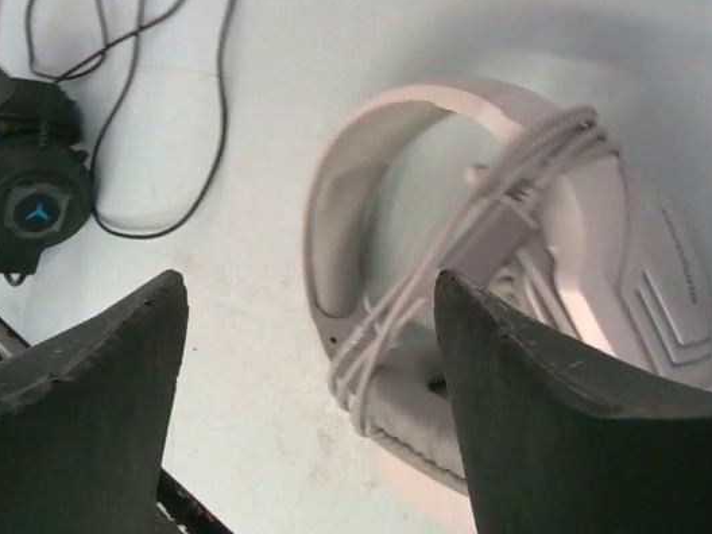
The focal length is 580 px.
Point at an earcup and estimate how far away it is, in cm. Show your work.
Position in the image: (30, 180)
Endpoints: (28, 135), (28, 247)
Apparent span = 247 - 135 = 112 px
Physical span ≈ 9.5 cm
Depth = focal length × physical span / apparent span = 580 × 9.5 / 112 = 49.2 cm
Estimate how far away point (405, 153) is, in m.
0.342
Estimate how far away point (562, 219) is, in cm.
20.6
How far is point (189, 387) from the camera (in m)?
0.446
